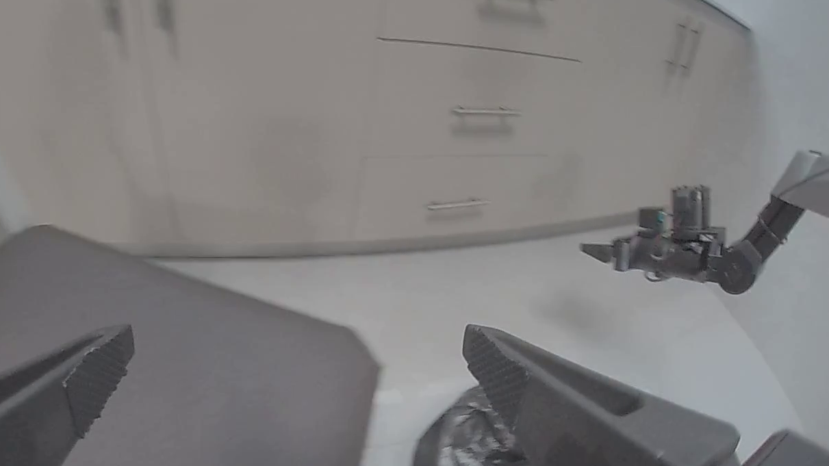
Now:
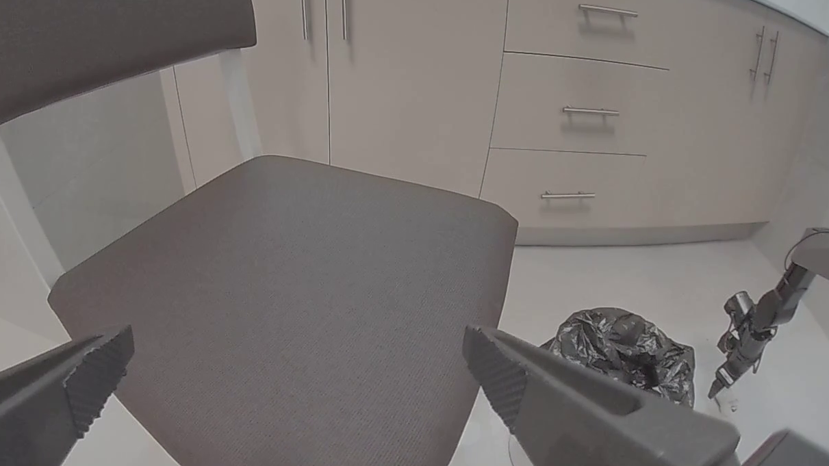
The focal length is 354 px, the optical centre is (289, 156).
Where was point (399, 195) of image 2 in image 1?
[188, 324]
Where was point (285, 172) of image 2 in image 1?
[37, 266]
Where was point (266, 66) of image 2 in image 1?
[59, 67]
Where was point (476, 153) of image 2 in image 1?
[346, 164]
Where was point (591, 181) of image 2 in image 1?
[484, 185]
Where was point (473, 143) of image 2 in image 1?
[341, 152]
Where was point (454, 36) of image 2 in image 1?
[313, 19]
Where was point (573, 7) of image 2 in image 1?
out of view
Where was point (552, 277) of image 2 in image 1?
[442, 288]
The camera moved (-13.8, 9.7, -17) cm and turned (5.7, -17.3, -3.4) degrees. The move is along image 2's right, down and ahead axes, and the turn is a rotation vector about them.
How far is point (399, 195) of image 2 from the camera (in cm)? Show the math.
Match in image 1: (188, 324)
Lens distortion: too large to triangulate
Depth by eye ~ 40.5 cm
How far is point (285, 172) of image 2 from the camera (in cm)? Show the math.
Match in image 1: (37, 266)
Lens distortion: too large to triangulate
Depth by eye ~ 48.7 cm
